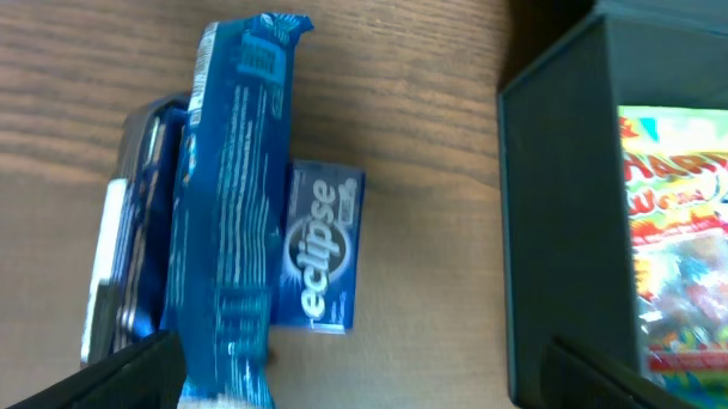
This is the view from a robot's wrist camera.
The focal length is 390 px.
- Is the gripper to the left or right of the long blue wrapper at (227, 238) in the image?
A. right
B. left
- A
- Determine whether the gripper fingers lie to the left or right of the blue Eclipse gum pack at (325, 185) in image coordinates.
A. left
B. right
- B
